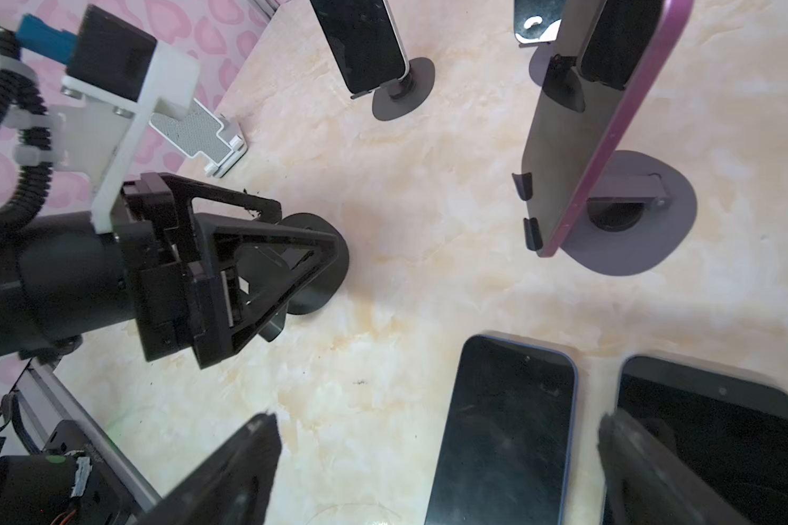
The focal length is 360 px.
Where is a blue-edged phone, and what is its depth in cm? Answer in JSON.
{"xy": [503, 454], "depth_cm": 19.7}
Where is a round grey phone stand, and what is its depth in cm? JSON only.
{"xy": [637, 220], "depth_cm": 22.5}
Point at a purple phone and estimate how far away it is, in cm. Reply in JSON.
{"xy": [627, 9], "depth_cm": 11.0}
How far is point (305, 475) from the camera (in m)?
0.26
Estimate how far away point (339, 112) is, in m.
0.45
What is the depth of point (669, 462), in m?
0.07
